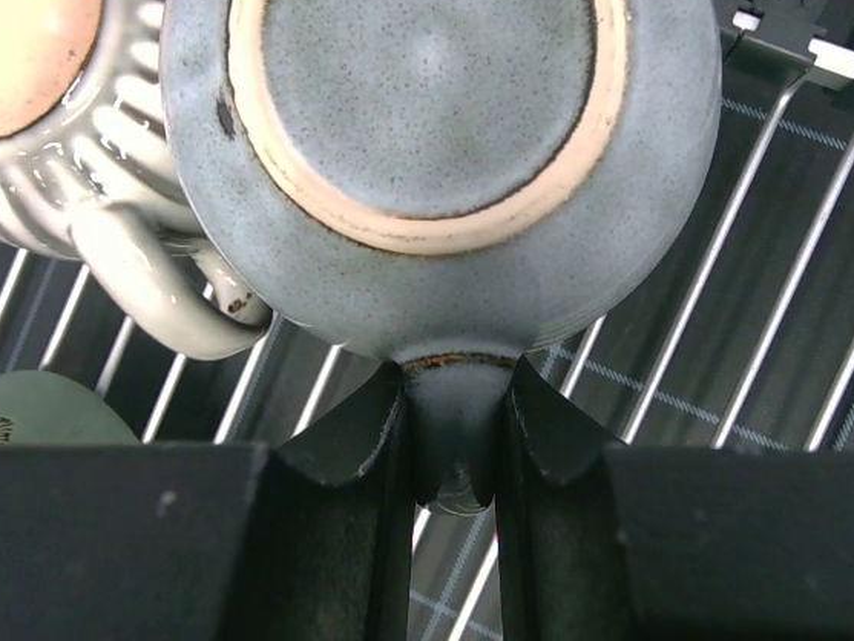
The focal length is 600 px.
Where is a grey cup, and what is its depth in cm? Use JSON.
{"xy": [443, 111], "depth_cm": 8.8}
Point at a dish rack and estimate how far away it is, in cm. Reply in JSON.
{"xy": [791, 325], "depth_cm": 21.6}
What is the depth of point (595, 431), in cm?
9.1
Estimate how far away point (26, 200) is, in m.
0.128
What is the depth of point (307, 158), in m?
0.090
